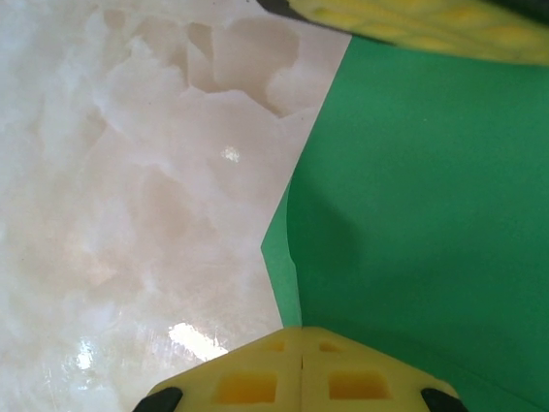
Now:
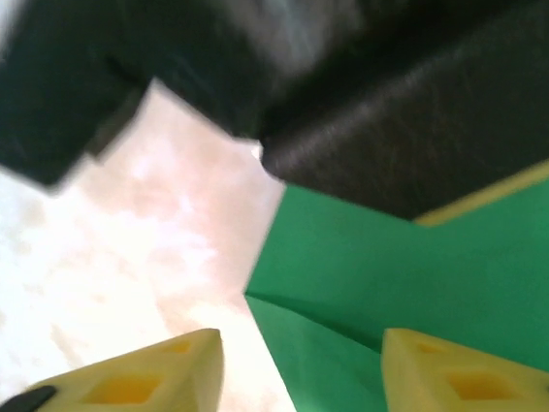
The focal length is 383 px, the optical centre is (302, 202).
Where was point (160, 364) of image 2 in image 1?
on the gripper
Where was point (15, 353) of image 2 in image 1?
out of view
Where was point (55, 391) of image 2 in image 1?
on the gripper
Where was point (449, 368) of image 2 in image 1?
on the gripper
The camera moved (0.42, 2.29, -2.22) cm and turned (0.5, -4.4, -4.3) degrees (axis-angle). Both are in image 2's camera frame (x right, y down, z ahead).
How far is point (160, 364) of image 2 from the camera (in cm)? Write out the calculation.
Same point in image 1: it moves with the camera, so can't triangulate
Estimated depth ≈ 7.2 cm
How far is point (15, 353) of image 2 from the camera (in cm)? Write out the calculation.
Same point in image 1: out of view, so can't triangulate
Estimated depth ≈ 17.2 cm
